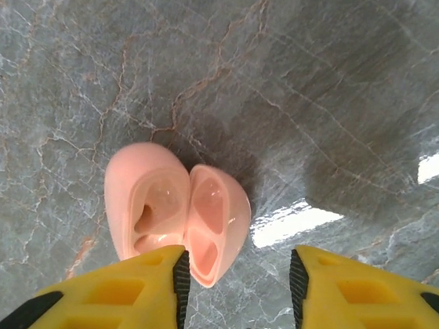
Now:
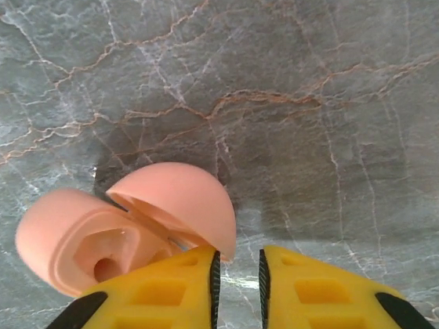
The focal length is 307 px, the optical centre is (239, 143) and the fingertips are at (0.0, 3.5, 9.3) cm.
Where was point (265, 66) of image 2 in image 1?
[178, 70]
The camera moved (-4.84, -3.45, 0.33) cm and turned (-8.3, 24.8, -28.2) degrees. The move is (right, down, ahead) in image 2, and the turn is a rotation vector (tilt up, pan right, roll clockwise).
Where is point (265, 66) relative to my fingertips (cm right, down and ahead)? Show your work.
In image 1: (178, 70)
Lens distortion: small
With the camera's turn undone = (178, 70) rotated by (8.3, -24.8, 28.2) degrees = (83, -59)
Shift in x = 83 - 265 = -182 px
Pixels from centre = 83 - 239 = -156 px
Depth = (focal length · move right - pixels from centre · move ahead) / shift = (307 · (-4.84) - (-156) · 0.33) / (-182) = (-1485.88 - (-51.48)) / (-182) = -1434.4 / (-182) = 7.9 cm
Right of the camera = (x - centre x) · depth / focal length = (265 - 239) · 7.9 / 307 = 0.7 cm
Down from the camera = (y - centre y) · depth / focal length = (66 - 143) · 7.9 / 307 = -2.0 cm
Offset = (right, down, depth) - fingertips = (0.7, -2.0, 7.9) - (0.0, 3.5, 9.3) = (0.7, -5.5, -1.4) cm
Between the fingers? no
